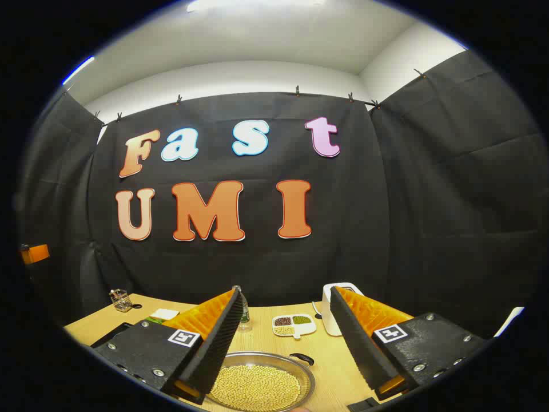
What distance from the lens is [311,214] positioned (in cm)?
87.1

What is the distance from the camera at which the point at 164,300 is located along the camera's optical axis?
2.433 feet

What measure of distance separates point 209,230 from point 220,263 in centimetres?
18.2

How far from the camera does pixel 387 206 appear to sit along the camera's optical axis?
83.3cm

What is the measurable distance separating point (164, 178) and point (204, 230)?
375 millimetres

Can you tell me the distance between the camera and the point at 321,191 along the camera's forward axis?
2.896 feet

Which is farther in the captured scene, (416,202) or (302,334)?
(416,202)

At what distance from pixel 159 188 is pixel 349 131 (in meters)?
1.09

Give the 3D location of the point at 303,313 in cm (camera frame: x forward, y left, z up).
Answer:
(61.3, -11.4, -49.2)

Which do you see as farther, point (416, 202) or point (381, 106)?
point (381, 106)

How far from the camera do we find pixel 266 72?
92.9 cm

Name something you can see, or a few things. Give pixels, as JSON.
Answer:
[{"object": "pot", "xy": [258, 384]}, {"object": "table", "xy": [333, 357]}]

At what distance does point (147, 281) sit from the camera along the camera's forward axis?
0.74 metres

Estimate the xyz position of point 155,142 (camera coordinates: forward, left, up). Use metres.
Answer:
(0.827, 0.687, 0.417)

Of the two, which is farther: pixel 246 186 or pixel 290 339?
pixel 246 186

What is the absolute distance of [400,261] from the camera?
0.72m

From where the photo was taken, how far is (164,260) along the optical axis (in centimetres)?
76.8

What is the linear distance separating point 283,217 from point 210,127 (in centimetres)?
66.6
